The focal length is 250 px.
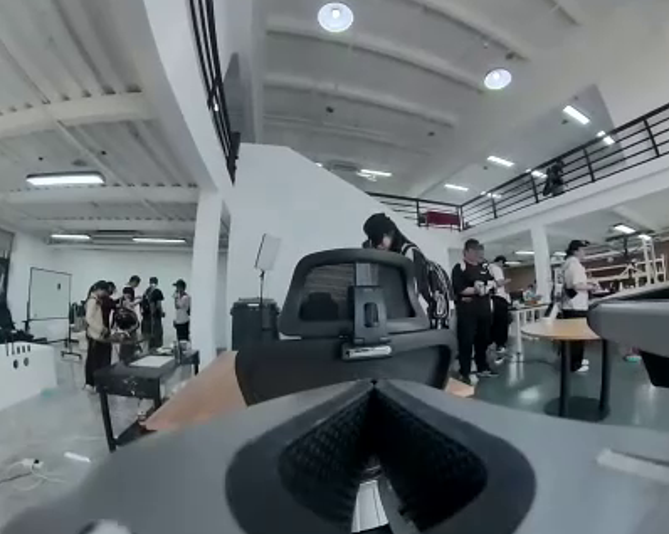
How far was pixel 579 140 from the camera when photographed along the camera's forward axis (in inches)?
175.93

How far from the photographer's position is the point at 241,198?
3.524 m

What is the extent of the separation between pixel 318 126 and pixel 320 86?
135.7 centimetres

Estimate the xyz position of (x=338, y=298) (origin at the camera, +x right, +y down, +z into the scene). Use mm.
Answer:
(8, 63, 508)

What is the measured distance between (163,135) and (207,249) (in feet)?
3.988

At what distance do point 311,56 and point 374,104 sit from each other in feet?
6.241

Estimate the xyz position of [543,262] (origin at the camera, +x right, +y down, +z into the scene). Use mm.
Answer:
(3693, -48, 3588)

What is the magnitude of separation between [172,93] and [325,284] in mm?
1679

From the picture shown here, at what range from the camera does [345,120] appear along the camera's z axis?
19.452ft

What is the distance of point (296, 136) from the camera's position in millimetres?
6596

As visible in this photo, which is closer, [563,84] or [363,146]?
[563,84]

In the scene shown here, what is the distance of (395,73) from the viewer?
4.437m

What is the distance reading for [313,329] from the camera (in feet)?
1.567

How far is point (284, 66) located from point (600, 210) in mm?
6476

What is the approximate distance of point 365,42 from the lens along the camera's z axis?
377.4cm

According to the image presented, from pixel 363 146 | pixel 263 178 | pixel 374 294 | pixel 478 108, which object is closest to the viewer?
pixel 374 294

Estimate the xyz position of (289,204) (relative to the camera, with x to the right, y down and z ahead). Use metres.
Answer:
(-0.661, -0.916, 3.647)

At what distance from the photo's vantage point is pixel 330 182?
3.839 metres

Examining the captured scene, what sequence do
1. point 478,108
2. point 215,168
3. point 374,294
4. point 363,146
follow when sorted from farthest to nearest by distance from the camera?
point 363,146
point 478,108
point 215,168
point 374,294

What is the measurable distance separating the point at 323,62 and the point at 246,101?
1820 mm

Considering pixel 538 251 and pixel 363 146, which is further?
pixel 363 146

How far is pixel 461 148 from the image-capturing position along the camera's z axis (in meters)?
5.916

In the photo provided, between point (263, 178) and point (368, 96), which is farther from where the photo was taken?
point (368, 96)
